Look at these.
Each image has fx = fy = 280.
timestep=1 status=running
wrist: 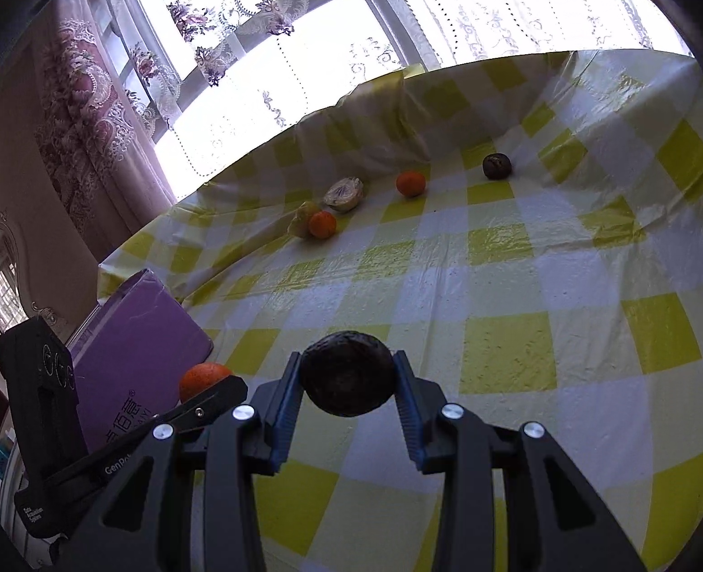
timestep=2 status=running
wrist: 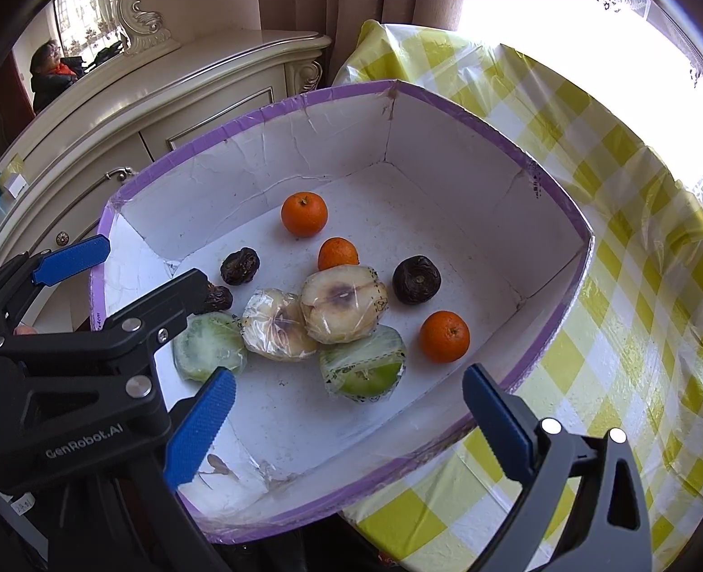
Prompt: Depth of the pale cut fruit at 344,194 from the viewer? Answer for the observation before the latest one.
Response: In camera coordinates, the pale cut fruit at 344,194 has a depth of 42.1 centimeters.

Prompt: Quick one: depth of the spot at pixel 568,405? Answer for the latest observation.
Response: The distance between the lens and the spot at pixel 568,405 is 20.2 centimeters.

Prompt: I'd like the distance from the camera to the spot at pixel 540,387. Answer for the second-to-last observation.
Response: The estimated depth of the spot at pixel 540,387 from the camera is 11.6 centimeters.

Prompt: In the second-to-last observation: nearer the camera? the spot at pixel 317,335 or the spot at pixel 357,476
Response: Between the spot at pixel 357,476 and the spot at pixel 317,335, the nearer to the camera turns out to be the spot at pixel 357,476.

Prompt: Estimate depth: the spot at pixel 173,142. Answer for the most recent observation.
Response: The camera is separated from the spot at pixel 173,142 by 34.1 centimeters.

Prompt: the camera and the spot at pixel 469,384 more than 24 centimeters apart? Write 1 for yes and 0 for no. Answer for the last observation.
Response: 0

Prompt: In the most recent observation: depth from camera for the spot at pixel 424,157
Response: Along the camera's viewing axis, the spot at pixel 424,157 is 27.6 centimeters out.

